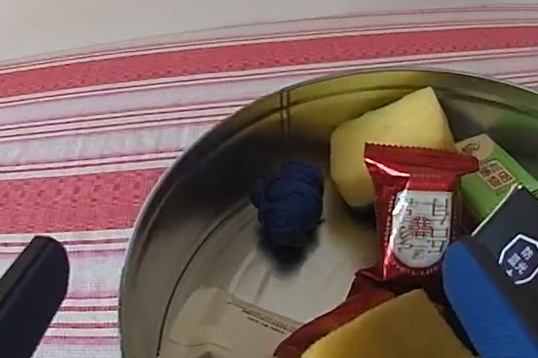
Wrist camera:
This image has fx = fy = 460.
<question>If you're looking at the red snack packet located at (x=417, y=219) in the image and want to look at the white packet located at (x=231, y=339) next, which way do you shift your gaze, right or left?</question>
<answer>left</answer>
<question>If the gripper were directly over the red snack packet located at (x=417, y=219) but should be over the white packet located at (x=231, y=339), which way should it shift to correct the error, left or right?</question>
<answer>left</answer>
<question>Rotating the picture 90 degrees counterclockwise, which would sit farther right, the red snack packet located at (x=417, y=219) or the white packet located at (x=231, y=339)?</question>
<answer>the white packet</answer>
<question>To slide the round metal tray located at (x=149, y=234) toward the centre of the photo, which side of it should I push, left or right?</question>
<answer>left</answer>
